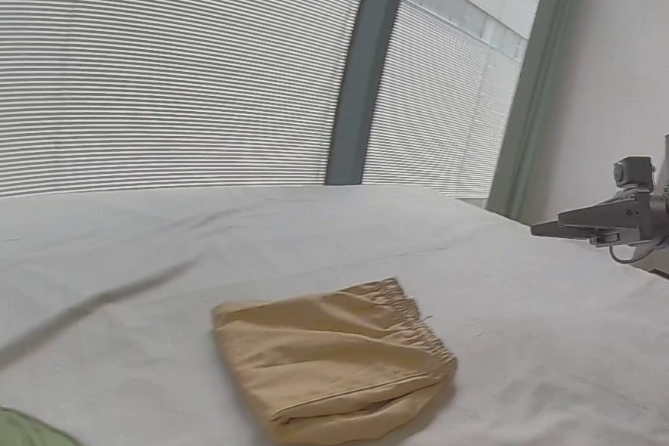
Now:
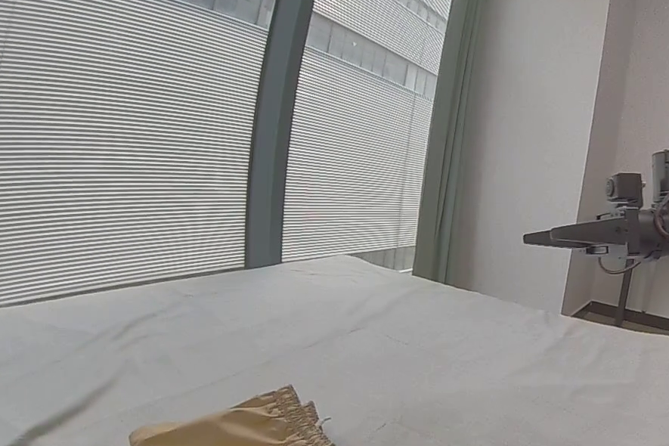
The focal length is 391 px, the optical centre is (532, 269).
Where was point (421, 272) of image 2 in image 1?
[500, 214]
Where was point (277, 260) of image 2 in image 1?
[359, 185]
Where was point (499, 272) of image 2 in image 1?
hidden
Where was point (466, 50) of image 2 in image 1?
[563, 0]
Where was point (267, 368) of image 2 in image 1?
[359, 268]
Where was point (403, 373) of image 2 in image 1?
[495, 292]
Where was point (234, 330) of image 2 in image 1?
[322, 233]
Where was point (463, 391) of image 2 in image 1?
[556, 317]
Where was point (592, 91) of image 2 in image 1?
out of view
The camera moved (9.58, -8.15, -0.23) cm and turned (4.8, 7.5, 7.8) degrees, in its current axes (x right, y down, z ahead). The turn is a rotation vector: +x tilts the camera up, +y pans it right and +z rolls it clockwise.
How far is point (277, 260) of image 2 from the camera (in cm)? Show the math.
Same point in image 1: (359, 185)
Lens distortion: too large to triangulate
Estimated depth ~ 137.8 cm
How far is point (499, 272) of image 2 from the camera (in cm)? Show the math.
Same point in image 1: hidden, so can't triangulate
Estimated depth ~ 227.9 cm
